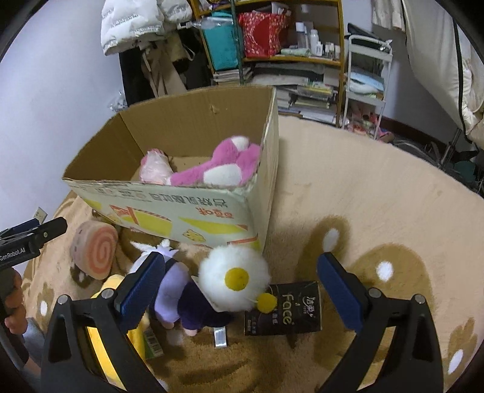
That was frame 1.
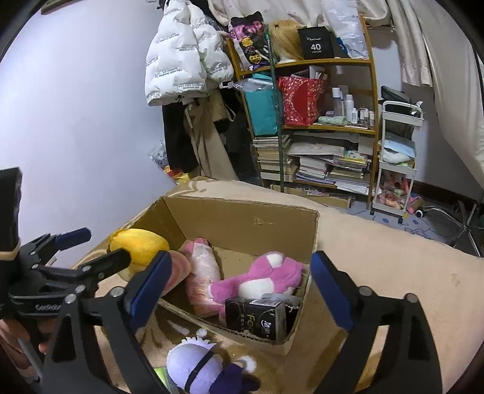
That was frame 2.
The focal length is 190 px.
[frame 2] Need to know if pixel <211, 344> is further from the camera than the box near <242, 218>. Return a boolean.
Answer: False
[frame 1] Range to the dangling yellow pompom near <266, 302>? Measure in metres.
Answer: 0.129 m
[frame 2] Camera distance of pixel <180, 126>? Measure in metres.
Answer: 0.976 m
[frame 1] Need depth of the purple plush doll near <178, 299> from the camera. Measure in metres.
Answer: 0.139 m
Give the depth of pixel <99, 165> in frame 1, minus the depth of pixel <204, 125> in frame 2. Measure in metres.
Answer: -0.805 m
